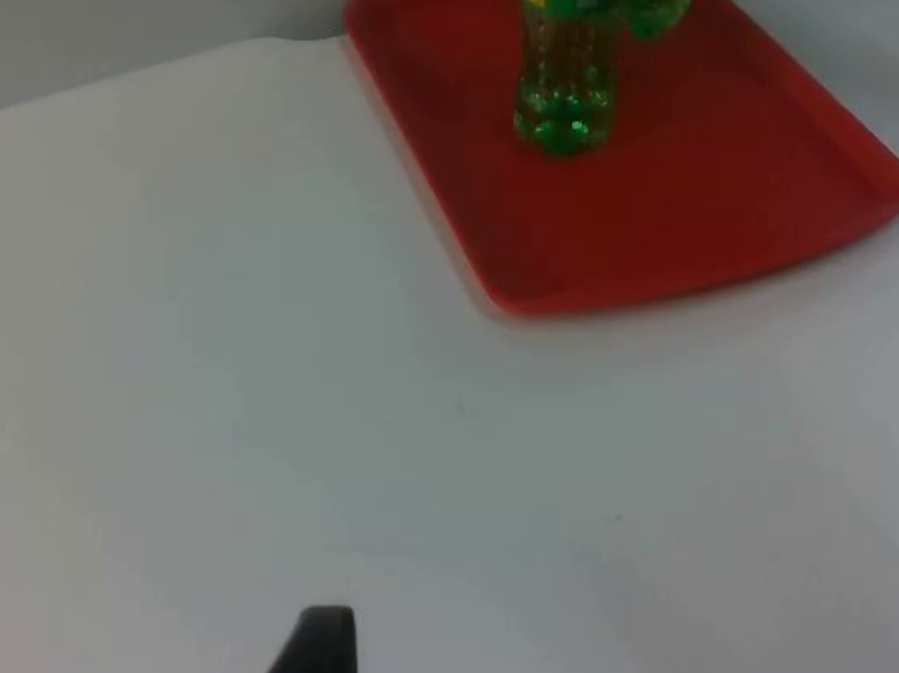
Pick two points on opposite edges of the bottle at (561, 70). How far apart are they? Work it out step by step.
Actual size ≈ 5.3 cm
Opposite edges: (524, 68), (614, 73)
Apparent size = √((614 - 524)² + (73 - 68)²) = 90 px
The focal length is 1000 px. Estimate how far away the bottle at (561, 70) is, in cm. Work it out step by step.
Depth = focal length × actual size / apparent size = 1000 × 5.3 / 90 = 58.9 cm
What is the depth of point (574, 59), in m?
0.577
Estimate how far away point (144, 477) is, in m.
0.492
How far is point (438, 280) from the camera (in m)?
0.566
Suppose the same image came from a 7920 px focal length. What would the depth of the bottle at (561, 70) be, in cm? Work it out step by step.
Depth = focal length × actual size / apparent size = 7920 × 5.3 / 90 = 466.4 cm
